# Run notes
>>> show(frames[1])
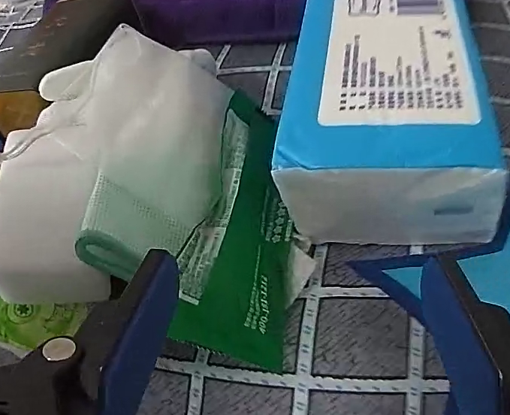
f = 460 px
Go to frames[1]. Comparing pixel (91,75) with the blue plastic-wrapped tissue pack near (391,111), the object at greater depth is pixel (91,75).
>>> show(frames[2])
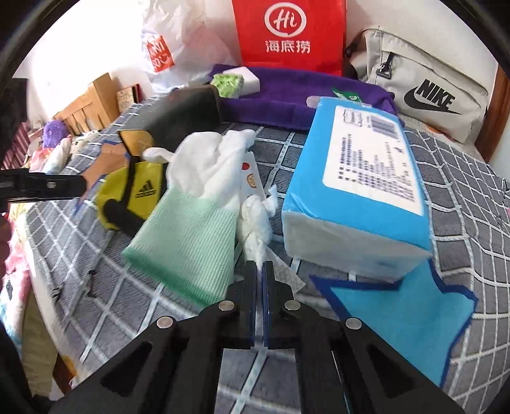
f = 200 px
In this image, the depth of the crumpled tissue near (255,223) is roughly 4.9 inches.
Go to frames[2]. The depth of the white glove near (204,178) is 5.3 inches.
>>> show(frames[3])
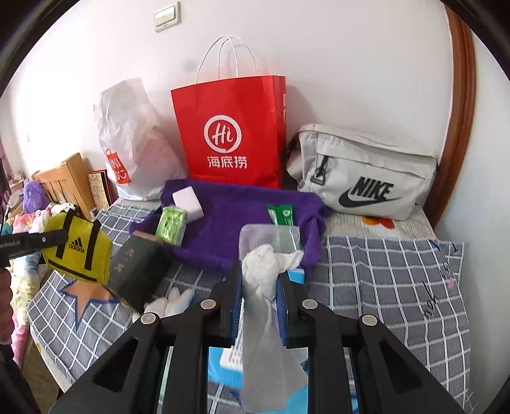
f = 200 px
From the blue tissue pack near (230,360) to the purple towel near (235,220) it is 11.0 inches.
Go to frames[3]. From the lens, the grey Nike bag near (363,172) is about 13.4 inches away.
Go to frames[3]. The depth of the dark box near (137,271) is 9.6 inches.
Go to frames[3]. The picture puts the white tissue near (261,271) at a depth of 4.3 inches.
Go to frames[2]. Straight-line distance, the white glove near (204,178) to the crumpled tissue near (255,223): 1.9 inches.
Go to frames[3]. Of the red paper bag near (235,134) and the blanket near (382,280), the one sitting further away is the red paper bag.
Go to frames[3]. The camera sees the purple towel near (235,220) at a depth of 15.7 inches.
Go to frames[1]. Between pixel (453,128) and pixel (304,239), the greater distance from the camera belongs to pixel (304,239).
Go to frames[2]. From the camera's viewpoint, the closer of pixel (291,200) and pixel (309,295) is pixel (291,200).
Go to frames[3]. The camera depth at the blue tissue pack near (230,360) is 6.2 inches.
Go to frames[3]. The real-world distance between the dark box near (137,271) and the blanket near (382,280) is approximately 15.4 inches.
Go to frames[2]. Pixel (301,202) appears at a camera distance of 3.7 inches.
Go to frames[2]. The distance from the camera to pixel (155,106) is 7.5 inches.
